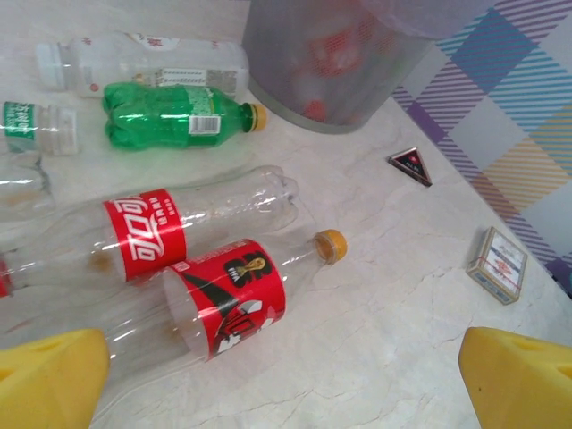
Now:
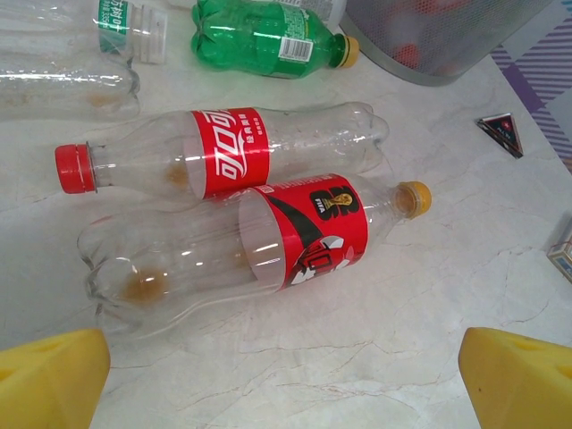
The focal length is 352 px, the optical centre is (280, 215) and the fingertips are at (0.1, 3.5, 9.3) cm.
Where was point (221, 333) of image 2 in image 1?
[159, 413]
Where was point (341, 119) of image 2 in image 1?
[252, 184]
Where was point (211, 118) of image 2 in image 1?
[122, 207]
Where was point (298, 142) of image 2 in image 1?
[212, 213]
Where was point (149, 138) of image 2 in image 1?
[64, 233]
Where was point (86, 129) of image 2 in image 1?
[3, 229]
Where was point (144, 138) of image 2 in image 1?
[58, 235]
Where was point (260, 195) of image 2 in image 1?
[176, 274]
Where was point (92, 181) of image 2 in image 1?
[4, 287]
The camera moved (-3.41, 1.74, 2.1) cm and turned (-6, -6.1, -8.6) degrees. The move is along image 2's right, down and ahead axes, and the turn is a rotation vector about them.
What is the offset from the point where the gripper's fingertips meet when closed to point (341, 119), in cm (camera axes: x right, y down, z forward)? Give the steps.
Same point in image 1: (252, 184)
Lens distortion: small
Corrected for the turn = (252, 184) rotated by (6, 6.1, 8.6) degrees = (297, 145)
Disparity in x = 297 - 341 = -44 px
Pixels from centre = 297 - 280 = 17 px
Depth = (focal length * move right - pixels from centre * move ahead) / disparity = (352 * (-3.41) - 17 * 2.1) / (-44) = (-1200.32 - 35.7) / (-44) = -1236.02 / (-44) = 28.1 cm
Right of the camera = (x - centre x) * depth / focal length = (341 - 280) * 28.1 / 352 = 4.9 cm
Down from the camera = (y - centre y) * depth / focal length = (119 - 215) * 28.1 / 352 = -7.7 cm
From the fingertips = (right, down, depth) - fingertips = (4.9, -7.7, 28.1) - (0.1, 3.5, 9.3) = (4.8, -11.2, 18.8) cm
Between the fingers? no
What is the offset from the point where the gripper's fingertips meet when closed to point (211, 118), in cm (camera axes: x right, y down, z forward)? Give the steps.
Same point in image 1: (122, 207)
Lens distortion: small
Corrected for the turn = (122, 207) rotated by (6, 6.1, 8.6) degrees = (169, 151)
Disparity in x = 169 - 211 = -42 px
Pixels from centre = 169 - 280 = -111 px
Depth = (focal length * move right - pixels from centre * move ahead) / disparity = (352 * (-3.41) - (-111) * 2.1) / (-42) = (-1200.32 - (-233.1)) / (-42) = -967.22 / (-42) = 23.0 cm
Right of the camera = (x - centre x) * depth / focal length = (211 - 280) * 23.0 / 352 = -4.5 cm
Down from the camera = (y - centre y) * depth / focal length = (118 - 215) * 23.0 / 352 = -6.3 cm
From the fingertips = (right, down, depth) - fingertips = (-4.5, -6.3, 23.0) - (0.1, 3.5, 9.3) = (-4.6, -9.8, 13.7) cm
Between the fingers? no
